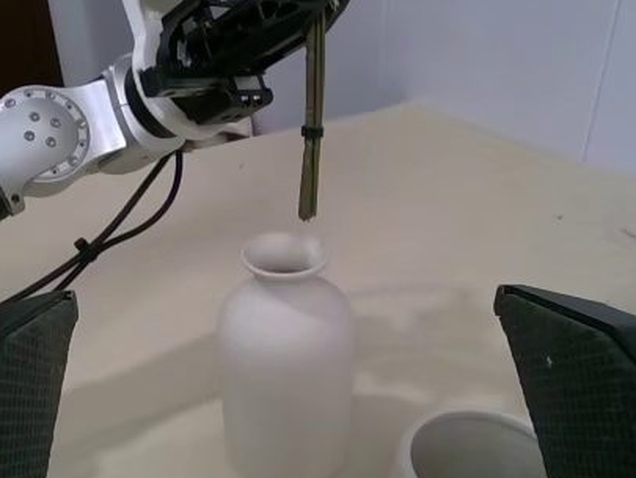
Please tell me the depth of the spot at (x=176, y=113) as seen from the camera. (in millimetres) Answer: 320
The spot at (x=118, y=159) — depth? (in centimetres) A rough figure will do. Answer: 34
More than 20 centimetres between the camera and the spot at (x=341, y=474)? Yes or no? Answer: yes
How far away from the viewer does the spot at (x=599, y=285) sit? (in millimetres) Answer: 546
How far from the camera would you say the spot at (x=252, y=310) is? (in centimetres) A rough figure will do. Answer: 32
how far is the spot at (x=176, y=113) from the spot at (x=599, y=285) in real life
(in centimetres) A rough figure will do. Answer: 39
